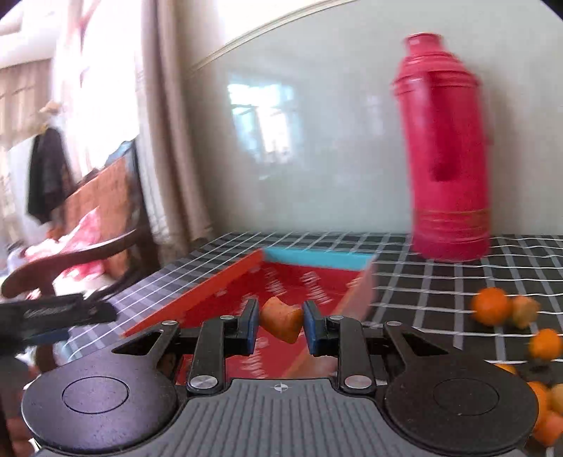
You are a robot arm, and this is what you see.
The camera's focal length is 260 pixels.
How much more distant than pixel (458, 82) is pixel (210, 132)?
By about 45.4 cm.
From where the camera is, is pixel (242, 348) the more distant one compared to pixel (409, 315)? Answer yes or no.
no
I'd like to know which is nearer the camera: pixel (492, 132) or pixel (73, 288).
It's pixel (492, 132).
